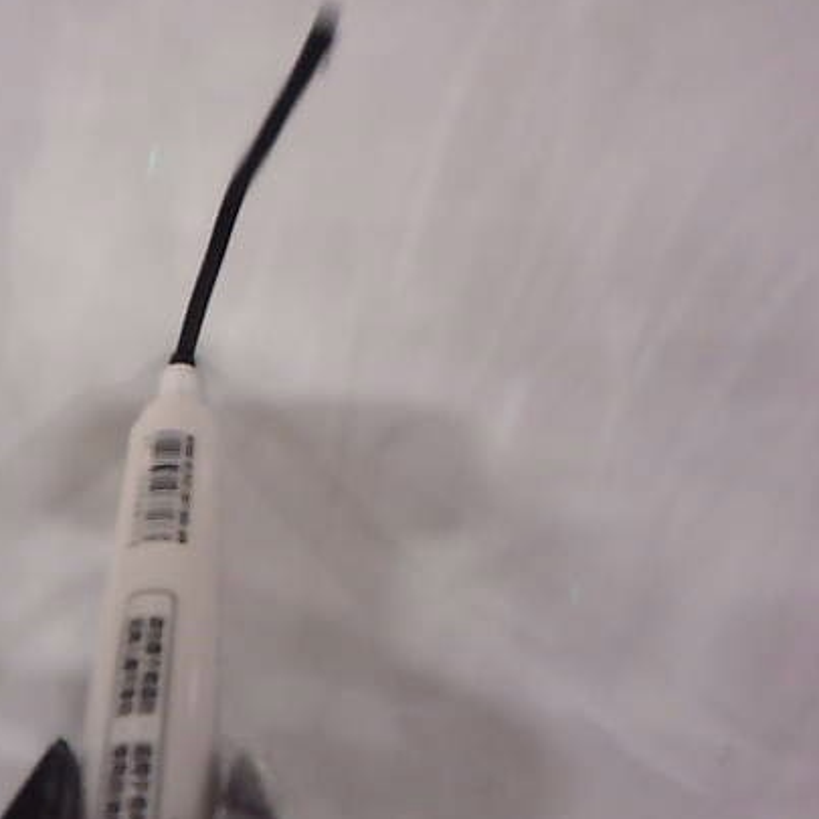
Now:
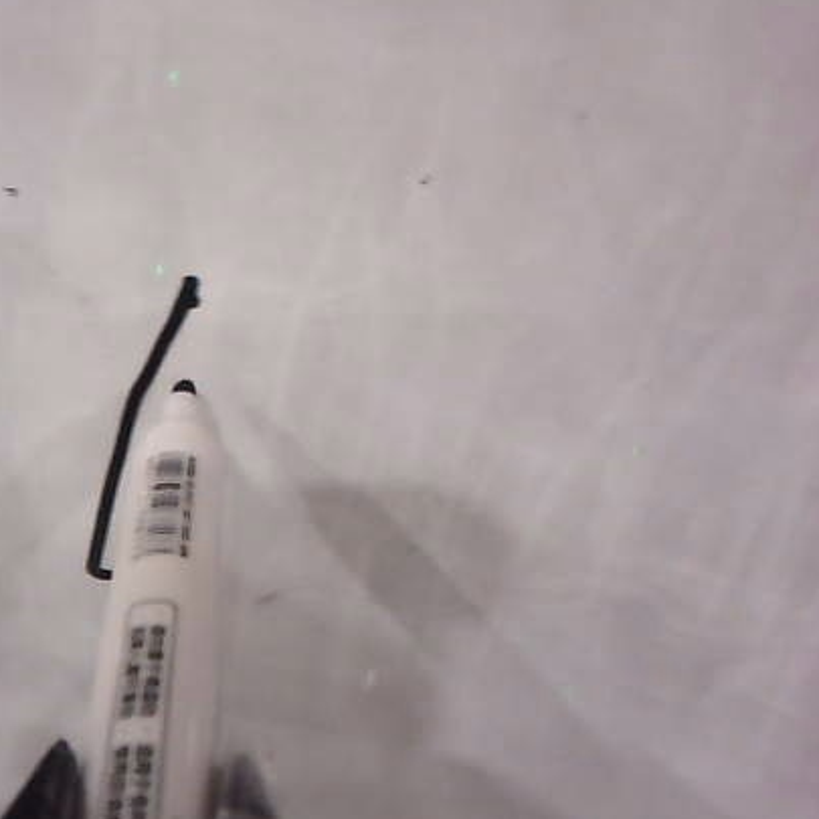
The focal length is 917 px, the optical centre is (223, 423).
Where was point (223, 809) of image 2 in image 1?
on the gripper
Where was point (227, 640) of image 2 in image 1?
[308, 459]
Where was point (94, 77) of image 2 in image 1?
out of view
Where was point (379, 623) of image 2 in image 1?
[505, 436]
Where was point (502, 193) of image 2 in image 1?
out of view
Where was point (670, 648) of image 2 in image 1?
out of view
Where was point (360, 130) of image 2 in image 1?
out of view
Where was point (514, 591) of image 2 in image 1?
[689, 391]
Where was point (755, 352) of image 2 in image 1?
out of view
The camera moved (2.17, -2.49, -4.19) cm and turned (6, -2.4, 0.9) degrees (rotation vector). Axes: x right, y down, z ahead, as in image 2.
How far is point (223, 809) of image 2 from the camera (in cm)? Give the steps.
Match in image 1: it moves with the camera, so can't triangulate
Estimated depth ≈ 8.6 cm
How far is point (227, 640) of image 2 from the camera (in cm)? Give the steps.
Match in image 1: (308, 459)
Lens distortion: small
With the camera's turn undone = (308, 459) rotated by (-6, 2.4, -0.9) degrees = (349, 555)
Disparity in x = 349 − 227 = 122 px
Pixels from centre = 349 − 223 = 126 px
Depth = (focal length × move right − pixels from centre × move ahead) ÷ disparity = (917 × 2.17 − 126 × (-4.19)) ÷ 122 = (1989.89 − (-527.94)) ÷ 122 = 2517.83 ÷ 122 = 20.6 cm
